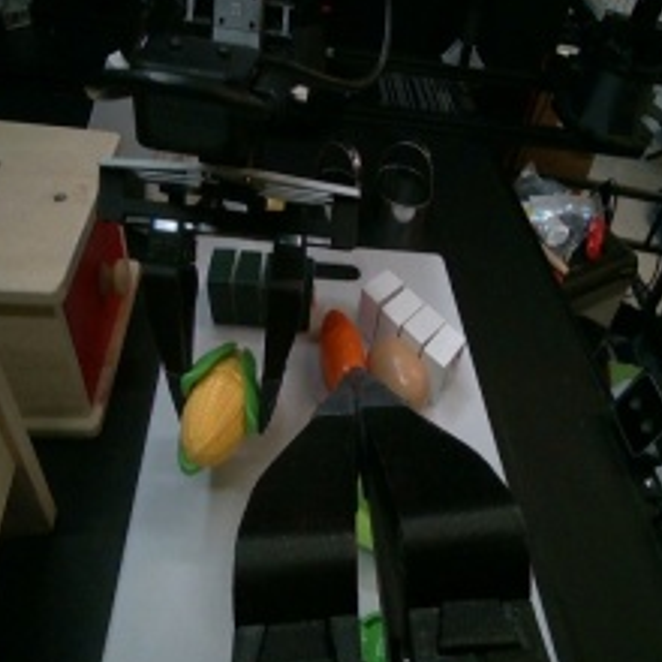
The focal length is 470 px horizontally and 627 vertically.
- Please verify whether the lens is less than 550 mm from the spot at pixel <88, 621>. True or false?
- true
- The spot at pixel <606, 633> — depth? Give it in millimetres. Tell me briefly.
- Close to 300 mm.
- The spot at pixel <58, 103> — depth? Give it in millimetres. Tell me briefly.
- Maybe 573 mm.
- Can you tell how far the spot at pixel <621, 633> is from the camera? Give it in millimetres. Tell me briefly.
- The camera is 301 mm from the spot at pixel <621, 633>.
